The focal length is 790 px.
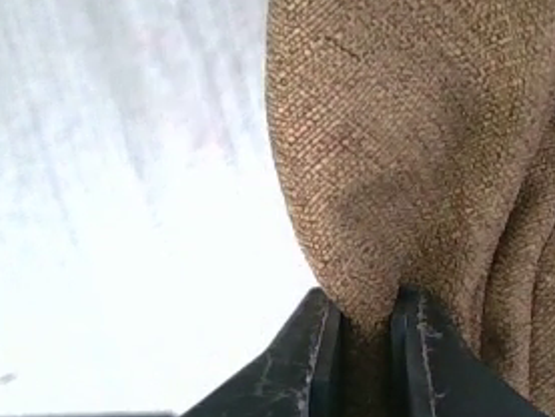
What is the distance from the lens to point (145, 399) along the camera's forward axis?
174 mm

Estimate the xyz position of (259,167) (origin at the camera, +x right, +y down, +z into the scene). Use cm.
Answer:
(-0.3, -0.8, 15.9)

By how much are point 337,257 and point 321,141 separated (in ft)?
0.062

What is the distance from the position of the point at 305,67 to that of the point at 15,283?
9.2 cm

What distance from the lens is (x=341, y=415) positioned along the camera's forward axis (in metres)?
0.117

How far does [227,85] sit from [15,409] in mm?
88

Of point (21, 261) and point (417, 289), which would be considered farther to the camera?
point (21, 261)

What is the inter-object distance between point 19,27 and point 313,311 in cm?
8.9

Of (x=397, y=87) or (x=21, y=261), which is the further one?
(x=21, y=261)

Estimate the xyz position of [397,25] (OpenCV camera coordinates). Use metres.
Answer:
(0.018, -0.028, 0.117)

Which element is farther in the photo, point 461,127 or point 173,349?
point 173,349

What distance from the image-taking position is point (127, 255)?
170mm

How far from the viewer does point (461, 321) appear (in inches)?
5.23

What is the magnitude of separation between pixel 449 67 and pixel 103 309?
9.4 centimetres

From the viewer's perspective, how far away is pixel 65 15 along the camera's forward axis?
16.6cm

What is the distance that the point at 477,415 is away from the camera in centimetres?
8.3

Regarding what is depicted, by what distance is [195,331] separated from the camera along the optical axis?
0.168 metres

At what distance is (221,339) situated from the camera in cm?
16.7

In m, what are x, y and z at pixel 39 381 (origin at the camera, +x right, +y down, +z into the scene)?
(-0.052, 0.038, 0.180)

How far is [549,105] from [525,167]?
0.036 ft

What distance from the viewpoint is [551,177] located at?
0.431 feet
